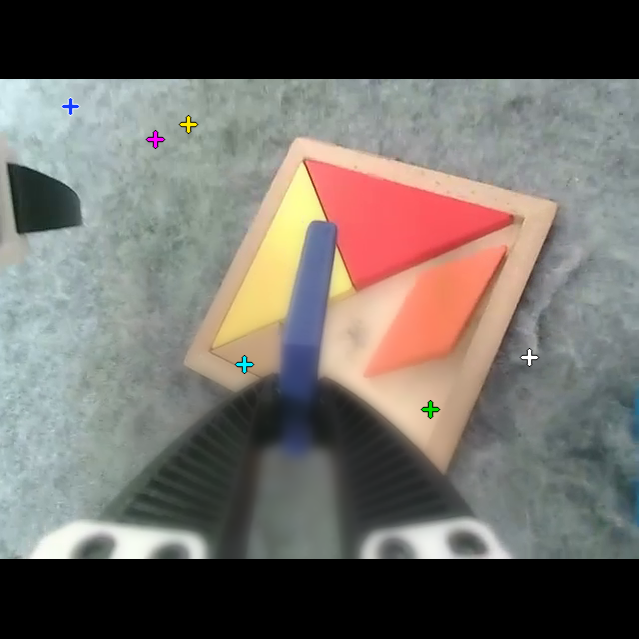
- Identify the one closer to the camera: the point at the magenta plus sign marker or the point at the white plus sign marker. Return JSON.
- {"result": "point at the white plus sign marker"}
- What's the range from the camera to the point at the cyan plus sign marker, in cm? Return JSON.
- {"result_cm": 19.7}
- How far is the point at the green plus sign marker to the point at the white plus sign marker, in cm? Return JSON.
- {"result_cm": 4.2}
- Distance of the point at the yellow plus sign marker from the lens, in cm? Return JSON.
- {"result_cm": 25.1}
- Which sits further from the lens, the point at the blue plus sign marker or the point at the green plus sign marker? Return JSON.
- {"result": "point at the blue plus sign marker"}
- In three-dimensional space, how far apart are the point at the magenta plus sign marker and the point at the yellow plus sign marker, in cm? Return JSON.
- {"result_cm": 2.1}
